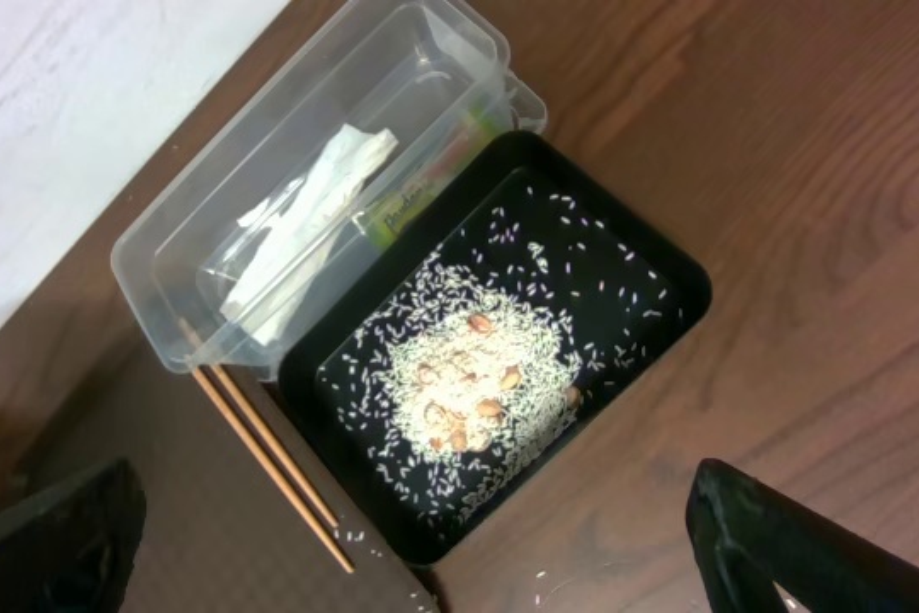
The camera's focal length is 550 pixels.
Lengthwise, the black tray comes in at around 11 inches.
